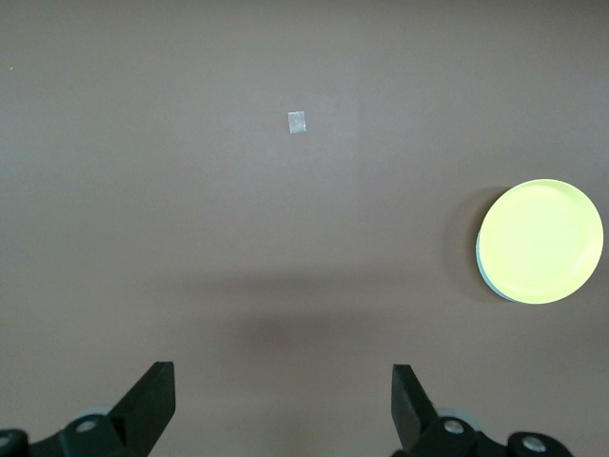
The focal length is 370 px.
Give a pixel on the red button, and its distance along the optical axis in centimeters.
Not in view
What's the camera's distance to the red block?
No red block in this image
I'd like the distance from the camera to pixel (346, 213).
55.9 centimetres
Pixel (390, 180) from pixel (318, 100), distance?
15.9 centimetres
